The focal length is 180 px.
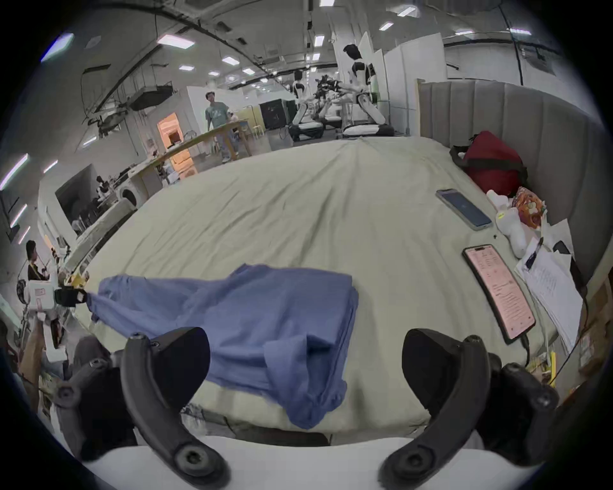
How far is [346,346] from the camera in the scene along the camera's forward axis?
0.550 ft

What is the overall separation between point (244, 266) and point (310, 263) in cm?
10.7

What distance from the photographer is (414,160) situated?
512mm

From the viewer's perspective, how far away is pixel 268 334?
0.591ft

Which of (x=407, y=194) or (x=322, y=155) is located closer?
(x=407, y=194)

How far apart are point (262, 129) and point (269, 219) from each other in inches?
310.81

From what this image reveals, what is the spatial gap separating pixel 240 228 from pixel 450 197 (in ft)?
1.59

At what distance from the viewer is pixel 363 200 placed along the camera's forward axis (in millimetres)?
369

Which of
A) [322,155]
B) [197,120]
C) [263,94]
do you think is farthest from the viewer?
[263,94]

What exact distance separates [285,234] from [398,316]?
0.23 m

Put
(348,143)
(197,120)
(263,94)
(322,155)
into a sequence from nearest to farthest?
(322,155), (348,143), (197,120), (263,94)

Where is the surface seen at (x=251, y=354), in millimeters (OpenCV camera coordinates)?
(-58, 114, 162)

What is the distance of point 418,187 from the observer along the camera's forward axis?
0.38m

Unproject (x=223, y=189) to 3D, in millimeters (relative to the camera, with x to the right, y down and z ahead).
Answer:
(-315, -213, 625)

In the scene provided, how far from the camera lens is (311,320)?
18.5 centimetres

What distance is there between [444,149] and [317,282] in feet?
2.83

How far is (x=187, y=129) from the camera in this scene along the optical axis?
16.013 feet

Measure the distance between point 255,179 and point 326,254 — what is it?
48.4 centimetres

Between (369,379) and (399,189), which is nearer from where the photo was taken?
(369,379)

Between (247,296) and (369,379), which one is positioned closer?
(369,379)

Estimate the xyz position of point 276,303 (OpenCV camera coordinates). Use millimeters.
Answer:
(-36, 70, 210)

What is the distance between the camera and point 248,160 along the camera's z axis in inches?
38.07

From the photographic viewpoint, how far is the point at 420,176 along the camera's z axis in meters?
0.42
